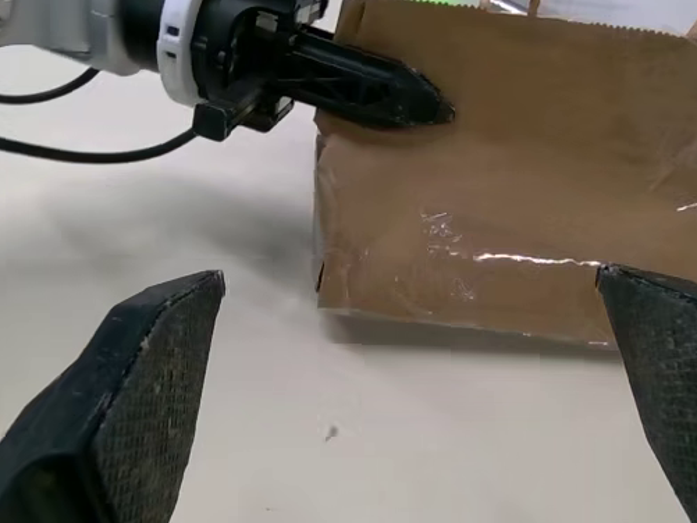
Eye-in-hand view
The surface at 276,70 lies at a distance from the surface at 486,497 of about 0.179 metres.
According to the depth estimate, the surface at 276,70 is 0.220 metres from the camera.
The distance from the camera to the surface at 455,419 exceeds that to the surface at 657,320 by 0.136 metres.
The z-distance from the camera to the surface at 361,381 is 0.233 metres.
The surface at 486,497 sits 0.190 metres from the camera.
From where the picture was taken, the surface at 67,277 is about 0.276 metres away.
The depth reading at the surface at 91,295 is 0.267 metres.
